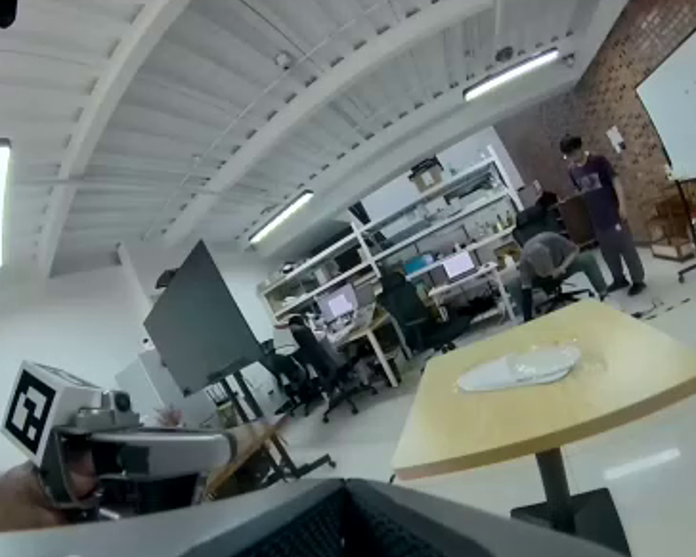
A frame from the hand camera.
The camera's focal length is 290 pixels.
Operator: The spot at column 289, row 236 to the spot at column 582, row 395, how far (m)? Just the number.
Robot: 4.69
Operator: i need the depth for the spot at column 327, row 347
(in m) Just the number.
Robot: 2.83
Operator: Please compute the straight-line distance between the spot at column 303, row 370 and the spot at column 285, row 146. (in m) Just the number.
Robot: 2.58
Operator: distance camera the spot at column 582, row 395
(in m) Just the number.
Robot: 0.40
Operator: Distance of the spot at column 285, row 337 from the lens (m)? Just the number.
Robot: 2.76
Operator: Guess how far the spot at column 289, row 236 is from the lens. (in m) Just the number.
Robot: 4.79
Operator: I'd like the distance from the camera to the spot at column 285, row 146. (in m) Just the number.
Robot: 3.18
